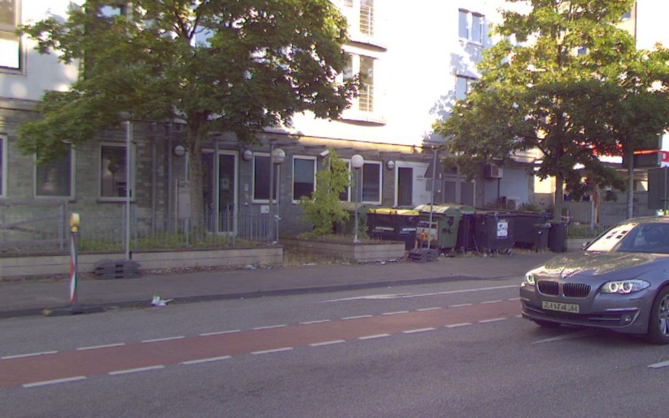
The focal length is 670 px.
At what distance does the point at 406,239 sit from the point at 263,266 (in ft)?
15.0

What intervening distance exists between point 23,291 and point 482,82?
17922mm

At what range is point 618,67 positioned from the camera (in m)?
21.5

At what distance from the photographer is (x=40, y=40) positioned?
50.8 feet

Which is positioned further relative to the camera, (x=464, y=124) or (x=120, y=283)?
(x=464, y=124)

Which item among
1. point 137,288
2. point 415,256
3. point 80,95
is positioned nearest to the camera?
point 137,288

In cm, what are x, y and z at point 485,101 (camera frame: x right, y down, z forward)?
(499, -340, 2164)

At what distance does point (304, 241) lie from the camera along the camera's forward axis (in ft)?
63.8

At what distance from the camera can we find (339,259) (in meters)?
17.5

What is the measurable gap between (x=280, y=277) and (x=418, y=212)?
6.38 m

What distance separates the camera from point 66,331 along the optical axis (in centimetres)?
882

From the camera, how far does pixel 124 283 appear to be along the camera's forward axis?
13065 millimetres

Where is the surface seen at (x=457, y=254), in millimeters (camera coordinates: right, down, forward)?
(3668, 1306, 19559)

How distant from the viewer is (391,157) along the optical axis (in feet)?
84.9

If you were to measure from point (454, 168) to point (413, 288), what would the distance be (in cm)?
1554

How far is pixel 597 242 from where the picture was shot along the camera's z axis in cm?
922

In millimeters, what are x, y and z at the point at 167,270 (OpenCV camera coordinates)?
(-3471, 1242, 14747)

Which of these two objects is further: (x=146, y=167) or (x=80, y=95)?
(x=146, y=167)

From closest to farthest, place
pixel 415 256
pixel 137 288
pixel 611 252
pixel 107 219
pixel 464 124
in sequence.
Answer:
pixel 611 252
pixel 137 288
pixel 415 256
pixel 107 219
pixel 464 124

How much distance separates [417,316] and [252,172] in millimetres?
19100

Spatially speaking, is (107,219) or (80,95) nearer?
(80,95)

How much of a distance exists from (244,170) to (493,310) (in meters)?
13.8

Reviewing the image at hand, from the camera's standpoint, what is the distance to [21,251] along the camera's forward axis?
530 inches
